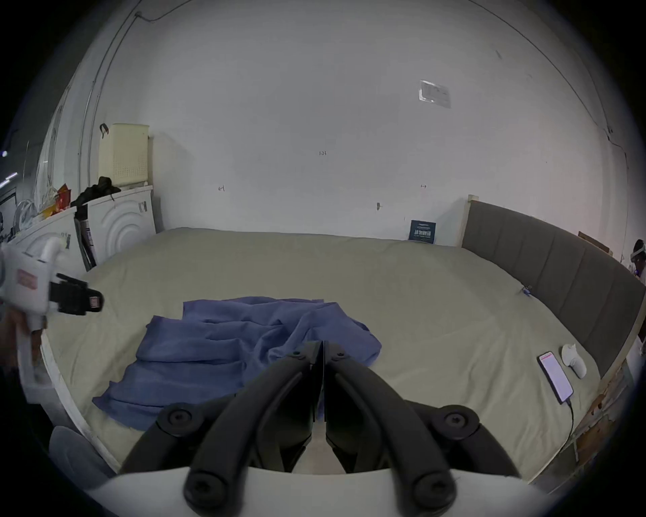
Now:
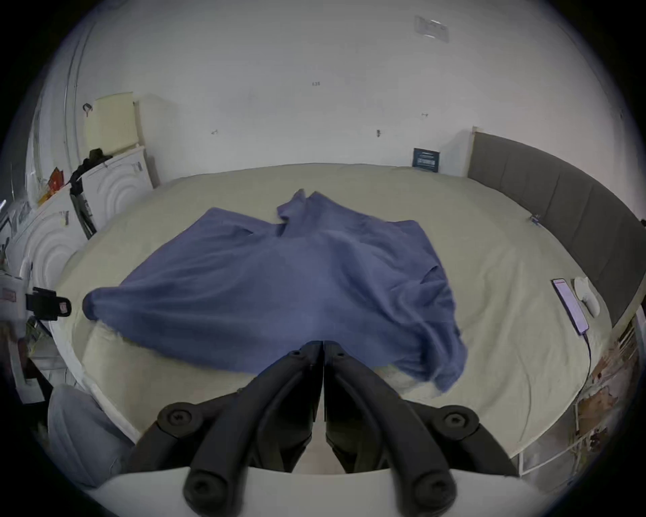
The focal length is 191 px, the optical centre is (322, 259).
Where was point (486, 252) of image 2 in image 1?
[473, 345]
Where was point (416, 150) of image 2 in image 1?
[413, 222]
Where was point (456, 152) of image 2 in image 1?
[452, 222]
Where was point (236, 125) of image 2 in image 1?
[241, 185]
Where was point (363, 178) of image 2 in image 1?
[361, 258]
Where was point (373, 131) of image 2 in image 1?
[373, 203]
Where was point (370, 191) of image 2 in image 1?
[367, 278]
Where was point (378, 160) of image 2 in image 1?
[375, 232]
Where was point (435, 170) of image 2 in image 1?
[431, 241]
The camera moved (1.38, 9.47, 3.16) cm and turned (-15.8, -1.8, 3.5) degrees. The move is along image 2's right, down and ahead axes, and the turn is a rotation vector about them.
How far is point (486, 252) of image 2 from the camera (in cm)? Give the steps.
Match in image 1: (473, 345)
Lens distortion: too large to triangulate
Depth ≈ 30.6 cm
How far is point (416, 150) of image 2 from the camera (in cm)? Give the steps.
Match in image 1: (413, 222)
Lens distortion: too large to triangulate
Depth ≈ 91.0 cm
